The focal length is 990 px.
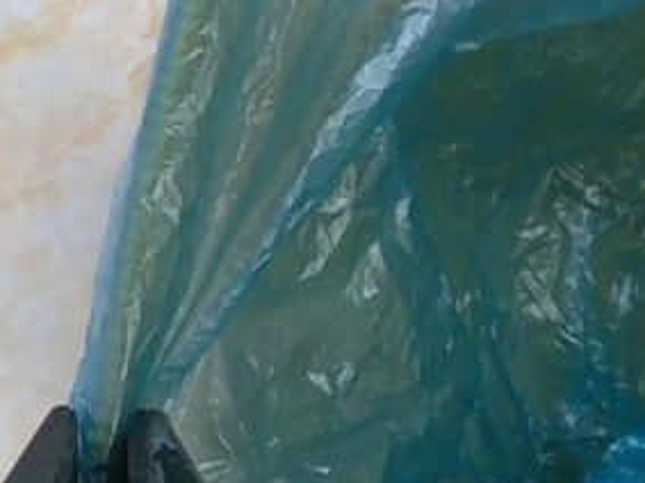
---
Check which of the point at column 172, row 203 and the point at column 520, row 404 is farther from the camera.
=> point at column 520, row 404
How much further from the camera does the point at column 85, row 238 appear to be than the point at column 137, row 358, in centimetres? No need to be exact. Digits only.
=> 31
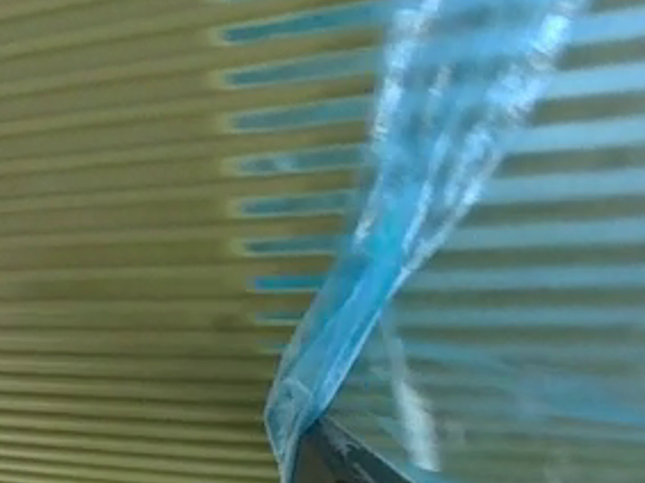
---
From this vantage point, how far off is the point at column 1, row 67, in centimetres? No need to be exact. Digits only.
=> 14
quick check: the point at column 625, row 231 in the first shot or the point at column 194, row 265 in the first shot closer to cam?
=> point at column 194, row 265 in the first shot
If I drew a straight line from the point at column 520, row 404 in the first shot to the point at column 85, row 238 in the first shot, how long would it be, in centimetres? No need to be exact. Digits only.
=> 24
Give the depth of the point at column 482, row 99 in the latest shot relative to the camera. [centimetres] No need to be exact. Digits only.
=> 13
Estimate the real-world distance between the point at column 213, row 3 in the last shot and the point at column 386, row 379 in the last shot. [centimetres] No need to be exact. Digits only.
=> 6
